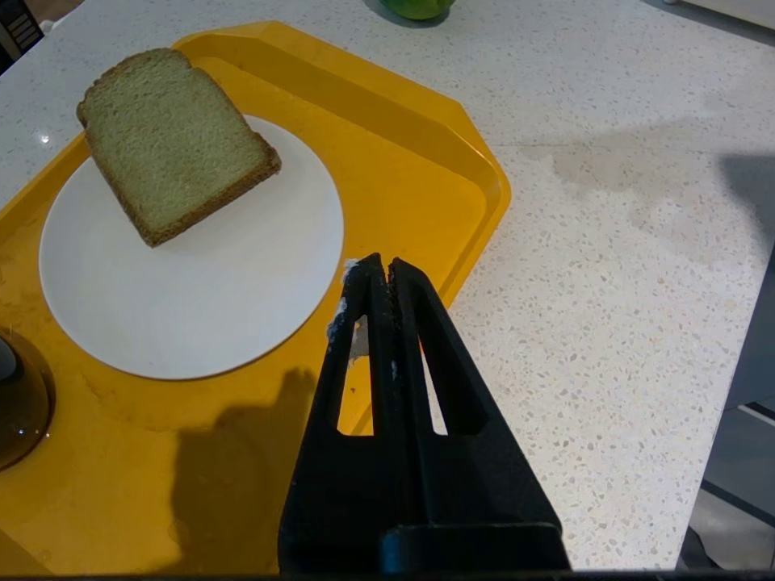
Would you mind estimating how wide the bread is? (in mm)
Around 100 mm
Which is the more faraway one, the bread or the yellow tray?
The bread
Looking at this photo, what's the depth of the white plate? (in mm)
Around 341 mm
